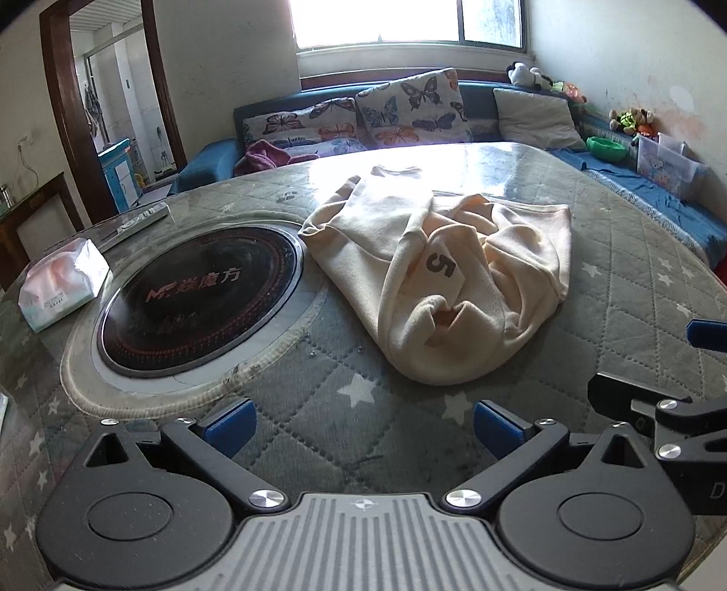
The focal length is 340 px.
### From the camera's point of view, is the cream sweatshirt @ column 449, row 282 or point column 419, row 89 farther away?
point column 419, row 89

### Estimate the distance from the camera to point column 512, row 110. Roughly is fine.
167 cm

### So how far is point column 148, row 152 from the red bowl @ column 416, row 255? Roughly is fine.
I can't spot any red bowl.

### At which pixel can you see any table, and how far away, in centimetres?
column 317, row 436, 18 cm

